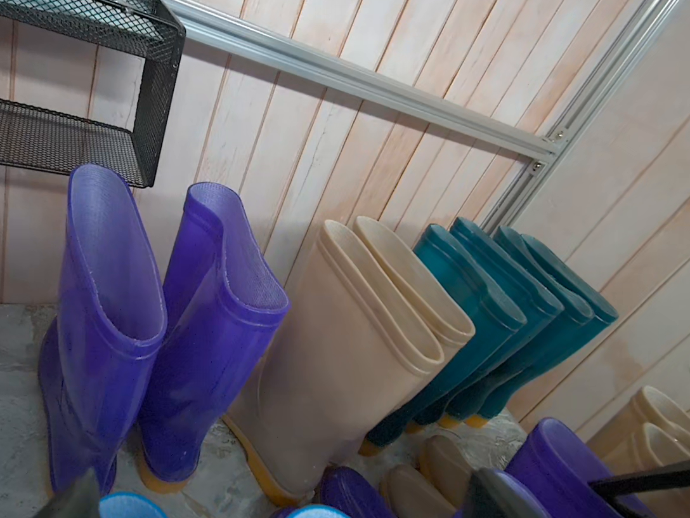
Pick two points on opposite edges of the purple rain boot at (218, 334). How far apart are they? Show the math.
Actual size ≈ 26.1 cm
Edges: (190, 478), (243, 208)
Size in the image = √((243 - 190)² + (478 - 208)²) = 275 px
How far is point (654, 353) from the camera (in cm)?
65.9
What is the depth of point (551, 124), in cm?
77.0
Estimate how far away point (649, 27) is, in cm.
66.8
